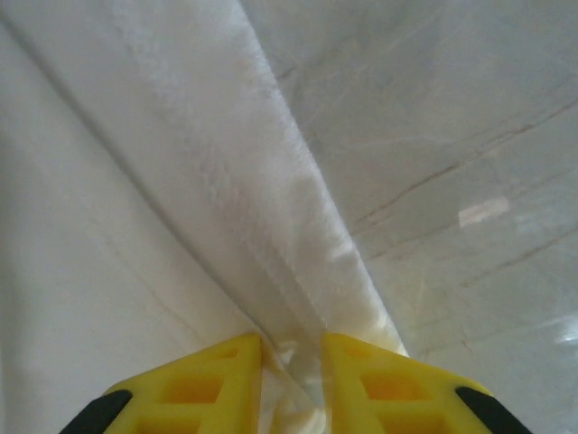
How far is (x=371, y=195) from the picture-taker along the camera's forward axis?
0.073m

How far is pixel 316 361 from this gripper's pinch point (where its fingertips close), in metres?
0.008

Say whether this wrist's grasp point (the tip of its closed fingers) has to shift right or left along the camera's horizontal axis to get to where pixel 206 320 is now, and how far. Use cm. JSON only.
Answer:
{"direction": "left", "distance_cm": 2.3}

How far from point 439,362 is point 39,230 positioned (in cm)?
10.8

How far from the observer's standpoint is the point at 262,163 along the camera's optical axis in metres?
0.074

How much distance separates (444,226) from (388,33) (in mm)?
39

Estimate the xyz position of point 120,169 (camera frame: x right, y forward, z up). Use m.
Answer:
(-0.037, 0.079, 0.011)

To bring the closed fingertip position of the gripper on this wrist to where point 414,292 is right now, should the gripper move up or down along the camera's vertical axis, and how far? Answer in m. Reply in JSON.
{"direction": "up", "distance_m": 0.018}

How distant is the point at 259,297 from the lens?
0.089 m

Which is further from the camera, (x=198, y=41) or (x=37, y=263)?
(x=37, y=263)

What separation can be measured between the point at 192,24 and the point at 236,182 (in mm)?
31

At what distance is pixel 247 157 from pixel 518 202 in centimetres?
5.5

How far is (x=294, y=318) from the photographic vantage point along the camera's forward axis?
0.297 feet

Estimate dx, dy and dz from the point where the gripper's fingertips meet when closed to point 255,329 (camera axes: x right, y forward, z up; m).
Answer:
(-0.009, 0.001, 0.006)

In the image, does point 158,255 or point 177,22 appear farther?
point 158,255

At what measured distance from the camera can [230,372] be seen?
2.74 inches

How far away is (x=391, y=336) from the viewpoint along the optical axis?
0.088m

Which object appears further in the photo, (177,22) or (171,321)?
(171,321)

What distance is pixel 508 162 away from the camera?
67mm

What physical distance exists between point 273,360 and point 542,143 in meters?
0.079

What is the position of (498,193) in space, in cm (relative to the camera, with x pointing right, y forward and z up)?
(4.2, 6.9, 0.5)

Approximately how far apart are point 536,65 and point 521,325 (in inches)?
2.21

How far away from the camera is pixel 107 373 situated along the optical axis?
0.367ft

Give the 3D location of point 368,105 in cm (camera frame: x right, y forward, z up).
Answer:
(1.6, 6.6, 2.1)

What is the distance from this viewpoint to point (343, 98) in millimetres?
66
